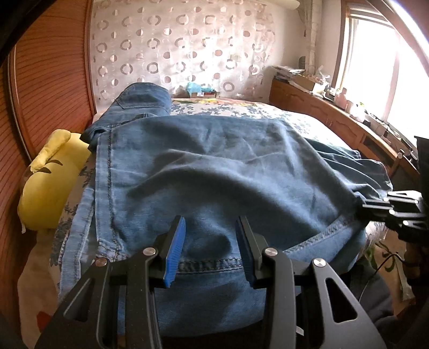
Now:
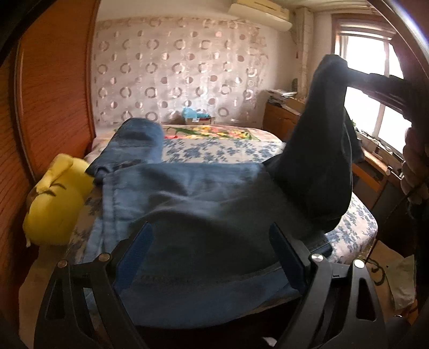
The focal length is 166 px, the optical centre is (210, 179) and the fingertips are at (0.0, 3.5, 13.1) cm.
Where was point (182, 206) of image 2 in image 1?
[200, 163]
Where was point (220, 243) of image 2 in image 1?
[254, 210]
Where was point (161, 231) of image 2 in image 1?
[173, 197]
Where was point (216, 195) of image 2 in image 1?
[241, 152]
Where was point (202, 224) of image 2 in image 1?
[228, 186]
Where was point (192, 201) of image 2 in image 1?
[213, 158]
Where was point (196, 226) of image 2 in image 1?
[221, 189]
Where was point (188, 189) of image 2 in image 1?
[205, 145]
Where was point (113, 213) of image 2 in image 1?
[108, 178]
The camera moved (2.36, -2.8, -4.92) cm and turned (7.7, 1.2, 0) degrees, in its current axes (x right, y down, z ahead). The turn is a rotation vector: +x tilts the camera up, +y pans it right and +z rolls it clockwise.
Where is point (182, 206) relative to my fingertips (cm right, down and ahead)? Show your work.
In image 1: (200, 163)
Lens distortion: small
With the camera's turn undone = (200, 163) rotated by (-7.7, -1.2, 0) degrees = (197, 185)
Parallax in y = 185 - 206 = -21 px
Pixels from centre = 185 - 179 = 6 px
Depth = (focal length · move down - pixels from centre · move ahead) / parallax = (166 · (-2.8) - 6 · (-4.92)) / (-21) = (-464.8 - (-29.52)) / (-21) = -435.28 / (-21) = 20.7 cm
Right of the camera = (x - centre x) · depth / focal length = (182 - 210) · 20.7 / 166 = -3.5 cm
Down from the camera = (y - centre y) · depth / focal length = (206 - 179) · 20.7 / 166 = 3.4 cm
From the fingertips = (right, down, depth) - fingertips = (-3.5, 3.4, 20.7) - (0.0, 3.5, 13.1) = (-3.5, -0.1, 7.6) cm
Between the fingers? no
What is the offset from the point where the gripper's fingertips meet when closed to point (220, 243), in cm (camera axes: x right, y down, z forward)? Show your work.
In image 1: (254, 210)
Lens distortion: small
With the camera's turn undone = (254, 210) rotated by (-7.7, -1.2, 0) degrees = (252, 234)
Parallax in x = 252 - 220 = 32 px
Pixels from centre = 252 - 210 = 42 px
Depth = (focal length · move right - pixels from centre · move ahead) / parallax = (166 · 2.36 - 42 · (-4.92)) / 32 = (391.76 - (-206.64)) / 32 = 598.4 / 32 = 18.7 cm
Right of the camera ≈ 1.2 cm
Down from the camera ≈ 7.6 cm
From the fingertips = (right, down, depth) - fingertips = (1.2, 7.6, 18.7) - (0.0, 3.5, 13.1) = (1.2, 4.1, 5.6) cm
Between the fingers? no
